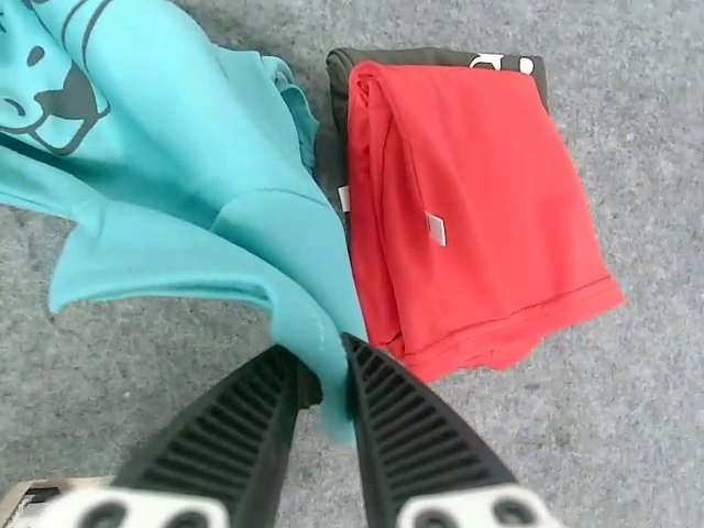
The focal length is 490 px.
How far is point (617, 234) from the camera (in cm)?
36.3
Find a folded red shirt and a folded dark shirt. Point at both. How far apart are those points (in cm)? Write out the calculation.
Folded red shirt: at (473, 220), depth ≈ 27.3 cm
Folded dark shirt: at (336, 132), depth ≈ 29.9 cm
Offset across the image ≈ 9.5 cm
Depth offset = 29.9 − 27.3 = 2.6 cm
Straight-line distance = √(offset across the image² + depth offset²) = √(9.5² + 2.6²) = 9.8 cm
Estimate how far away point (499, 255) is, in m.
0.285
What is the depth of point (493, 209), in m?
0.282
